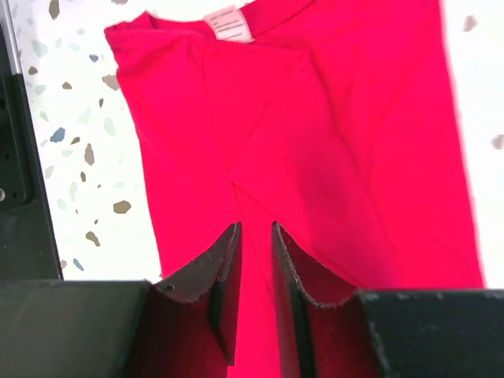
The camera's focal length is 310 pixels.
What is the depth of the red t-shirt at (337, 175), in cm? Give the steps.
Actual size ~ 23.7 cm
Edges: (149, 205), (460, 156)
Size in pixels = sqrt((460 - 149)**2 + (205 - 156)**2) = 315 px
Depth = focal length * actual size / size in pixels = 310 * 23.7 / 315 = 23.3 cm
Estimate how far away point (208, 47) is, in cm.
23.8
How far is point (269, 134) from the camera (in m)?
0.23
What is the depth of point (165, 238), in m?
0.26
